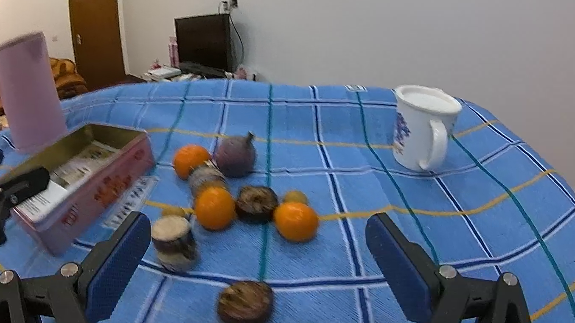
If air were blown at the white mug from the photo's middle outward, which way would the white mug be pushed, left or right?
right
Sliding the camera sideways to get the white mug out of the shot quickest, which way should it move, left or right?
left
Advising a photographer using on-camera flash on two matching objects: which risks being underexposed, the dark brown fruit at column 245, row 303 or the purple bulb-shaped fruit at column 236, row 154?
the purple bulb-shaped fruit
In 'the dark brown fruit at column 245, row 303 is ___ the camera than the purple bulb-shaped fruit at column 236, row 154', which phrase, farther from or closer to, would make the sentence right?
closer to
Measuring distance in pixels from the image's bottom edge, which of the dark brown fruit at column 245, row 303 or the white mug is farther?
the white mug
